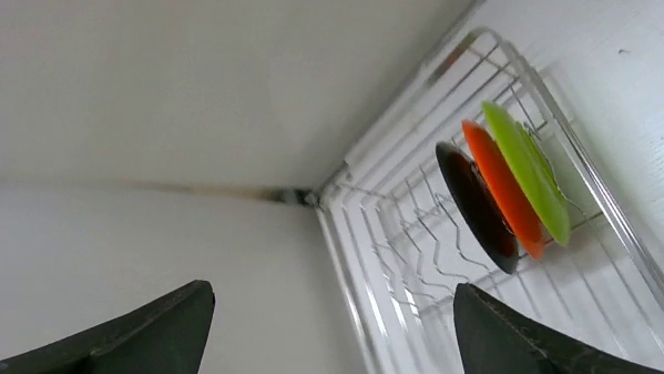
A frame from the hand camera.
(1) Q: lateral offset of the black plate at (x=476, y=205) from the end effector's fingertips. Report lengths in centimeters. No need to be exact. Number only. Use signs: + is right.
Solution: 12
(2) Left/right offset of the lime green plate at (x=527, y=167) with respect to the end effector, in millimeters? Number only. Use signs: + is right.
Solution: 145
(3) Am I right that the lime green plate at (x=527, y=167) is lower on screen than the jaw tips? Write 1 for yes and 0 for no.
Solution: 0
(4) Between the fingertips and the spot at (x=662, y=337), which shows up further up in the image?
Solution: the fingertips
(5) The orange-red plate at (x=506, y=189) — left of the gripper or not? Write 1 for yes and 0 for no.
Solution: 0
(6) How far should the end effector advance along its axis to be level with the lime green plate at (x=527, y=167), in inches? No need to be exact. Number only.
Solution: 7
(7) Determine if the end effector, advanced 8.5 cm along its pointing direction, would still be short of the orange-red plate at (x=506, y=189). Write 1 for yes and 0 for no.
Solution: 1
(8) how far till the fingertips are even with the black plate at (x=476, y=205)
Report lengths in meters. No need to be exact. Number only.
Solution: 0.18
